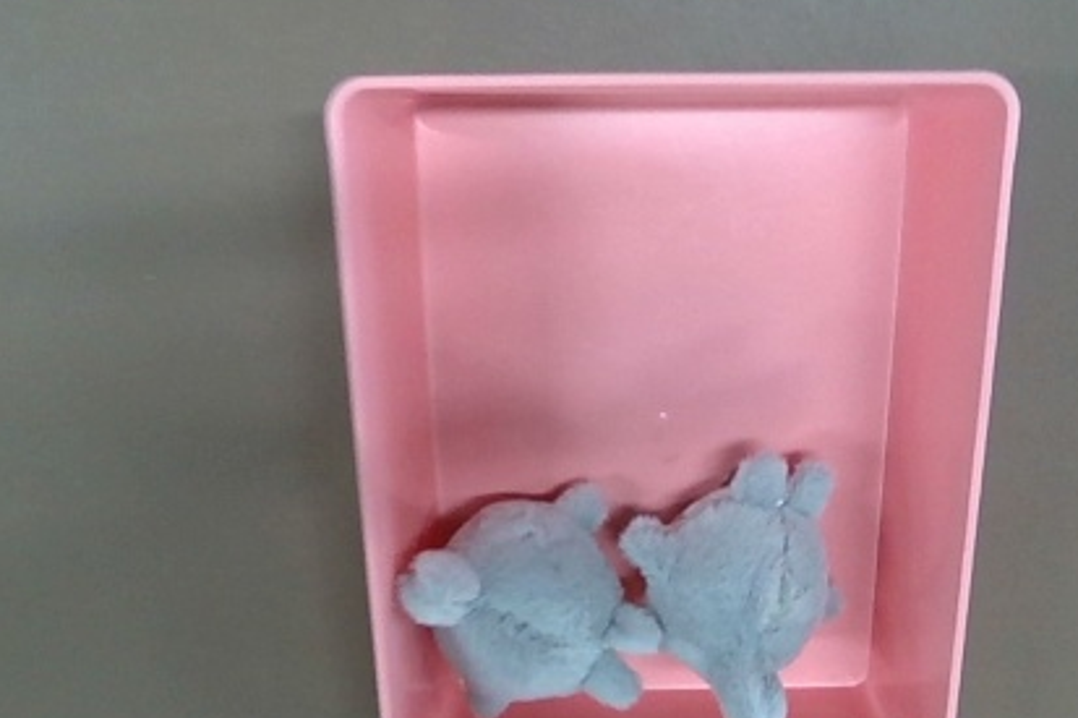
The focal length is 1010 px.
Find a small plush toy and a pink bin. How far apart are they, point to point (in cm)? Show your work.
Small plush toy: pixel (520, 599), depth ~ 43.8 cm
Pink bin: pixel (619, 280), depth ~ 46.4 cm
Offset in the image plane ~ 14.7 cm
Depth offset = 46.4 - 43.8 = 2.6 cm
Total distance = sqrt(offset in the image plane**2 + depth offset**2) = sqrt(14.7**2 + 2.6**2) = 14.9 cm
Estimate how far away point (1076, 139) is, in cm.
44.5
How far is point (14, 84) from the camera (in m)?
0.437
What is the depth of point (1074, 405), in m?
0.482
